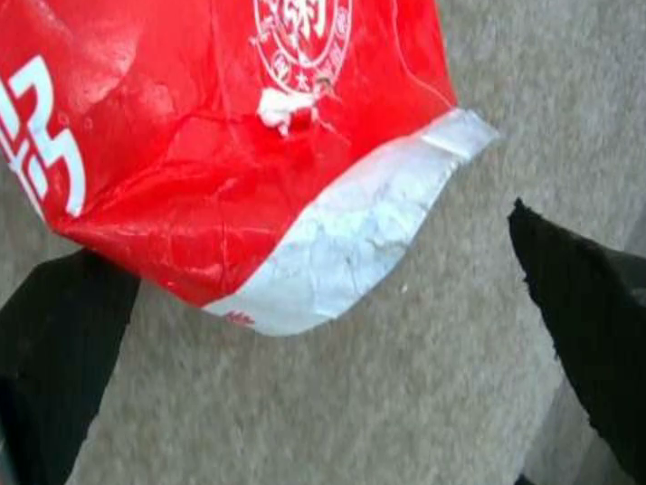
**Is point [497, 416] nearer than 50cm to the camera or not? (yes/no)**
Yes

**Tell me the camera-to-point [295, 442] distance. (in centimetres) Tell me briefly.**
Looking through the camera, point [295, 442] is about 20.2cm away.

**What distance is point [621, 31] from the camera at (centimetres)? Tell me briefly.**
Seen from the camera, point [621, 31] lies at a depth of 33.3cm.

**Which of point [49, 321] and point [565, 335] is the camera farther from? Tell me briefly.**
Depth comparison of point [49, 321] and point [565, 335]: the farther is point [565, 335].

